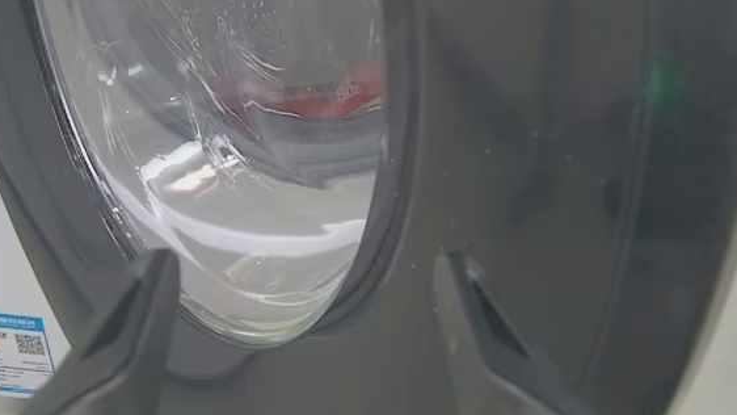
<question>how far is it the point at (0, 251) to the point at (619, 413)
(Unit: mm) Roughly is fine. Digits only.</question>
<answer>531</answer>
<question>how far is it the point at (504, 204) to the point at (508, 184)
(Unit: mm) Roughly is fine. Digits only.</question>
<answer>4</answer>
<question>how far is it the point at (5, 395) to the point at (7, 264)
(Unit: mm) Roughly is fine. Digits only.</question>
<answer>177</answer>
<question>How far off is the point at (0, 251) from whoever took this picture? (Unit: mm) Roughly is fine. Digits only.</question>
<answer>519</answer>
